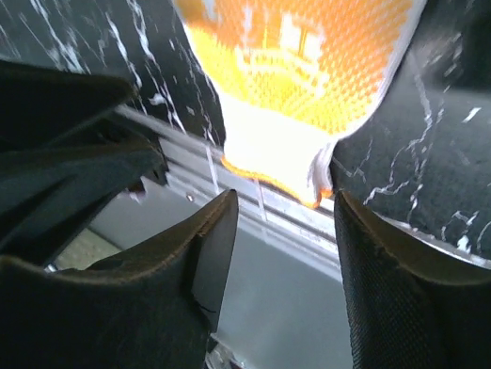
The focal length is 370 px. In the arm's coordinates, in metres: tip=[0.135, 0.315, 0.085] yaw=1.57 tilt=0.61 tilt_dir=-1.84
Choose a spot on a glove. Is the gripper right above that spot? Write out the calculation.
Glove: at (301, 9)
Where the gripper would land: (353, 126)
Offset right in the picture ≈ -0.032 m
Offset up in the picture ≈ 0.053 m
Picture right, in the arm's axes = (cos(yaw), sin(yaw)) = (cos(1.57), sin(1.57)) = (0.001, 1.000)
Picture up, in the arm's axes = (-sin(yaw), cos(yaw)) = (-1.000, 0.001)
Move = offset right × picture right + offset up × picture up = -0.032 × (0.001, 1.000) + 0.053 × (-1.000, 0.001) = (-0.053, -0.032) m
Goal = tip + move = (0.135, 0.315) + (-0.053, -0.032) = (0.082, 0.283) m
Distance to move = √((-0.053)² + (-0.032)²) = 0.062 m
Lined up (within 0.02 m)? 0.062 ≥ 0.02, so no
